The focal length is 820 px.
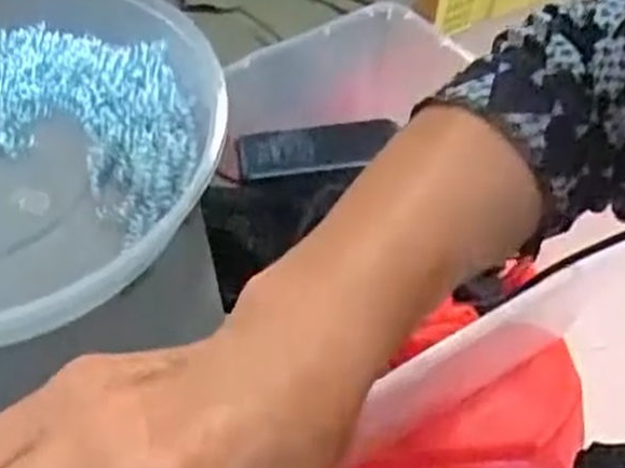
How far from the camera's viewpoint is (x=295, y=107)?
702mm

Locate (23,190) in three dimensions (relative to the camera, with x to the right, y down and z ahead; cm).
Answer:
(-13.3, -2.0, 36.7)

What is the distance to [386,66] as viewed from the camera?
2.341 ft

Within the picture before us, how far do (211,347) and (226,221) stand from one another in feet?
1.225

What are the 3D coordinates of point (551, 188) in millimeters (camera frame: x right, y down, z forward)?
(89, -17, 325)

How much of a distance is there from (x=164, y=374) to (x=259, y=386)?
2.7 cm

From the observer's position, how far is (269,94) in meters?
0.689

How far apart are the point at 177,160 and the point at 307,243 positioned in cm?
10.3

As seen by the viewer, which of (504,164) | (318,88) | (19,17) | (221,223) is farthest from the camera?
(318,88)

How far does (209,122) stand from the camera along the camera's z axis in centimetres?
37.0

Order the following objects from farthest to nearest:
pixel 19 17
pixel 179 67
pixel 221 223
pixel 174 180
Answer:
pixel 221 223 > pixel 19 17 > pixel 179 67 > pixel 174 180

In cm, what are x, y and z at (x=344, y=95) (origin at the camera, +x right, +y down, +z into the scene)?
(2.6, -11.8, 71.9)

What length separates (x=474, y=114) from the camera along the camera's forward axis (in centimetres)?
32.3

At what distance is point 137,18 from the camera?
42.0 cm

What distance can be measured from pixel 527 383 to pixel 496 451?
5.6cm

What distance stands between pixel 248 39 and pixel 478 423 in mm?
432

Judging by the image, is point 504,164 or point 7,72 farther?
point 7,72

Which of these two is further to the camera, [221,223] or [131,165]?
[221,223]

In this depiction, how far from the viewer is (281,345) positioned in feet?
0.820

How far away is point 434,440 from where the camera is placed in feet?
2.014

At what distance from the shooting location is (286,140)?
0.666 meters

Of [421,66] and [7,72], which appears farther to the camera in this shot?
[421,66]

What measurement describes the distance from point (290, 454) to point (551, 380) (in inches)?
17.66
